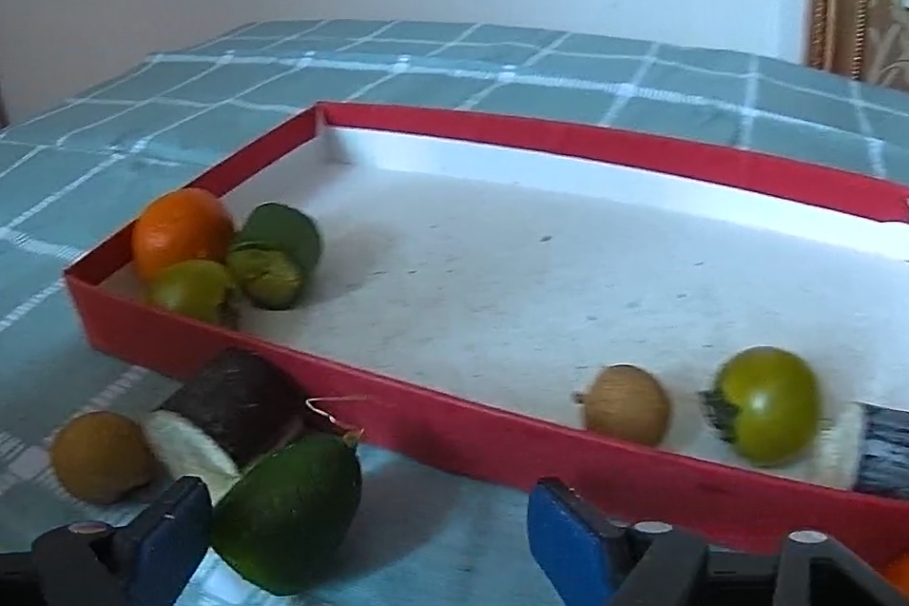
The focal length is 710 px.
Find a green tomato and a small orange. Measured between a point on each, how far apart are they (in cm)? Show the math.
Green tomato: at (764, 398), depth ≈ 17.0 cm
Small orange: at (183, 225), depth ≈ 25.7 cm
Difference across the image ≈ 18.4 cm
Depth difference = 25.7 − 17.0 = 8.7 cm
Total distance = √(difference across the image² + depth difference²) = √(18.4² + 8.7²) = 20.4 cm
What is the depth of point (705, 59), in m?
0.527
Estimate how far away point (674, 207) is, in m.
0.302
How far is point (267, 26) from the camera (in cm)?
75.0
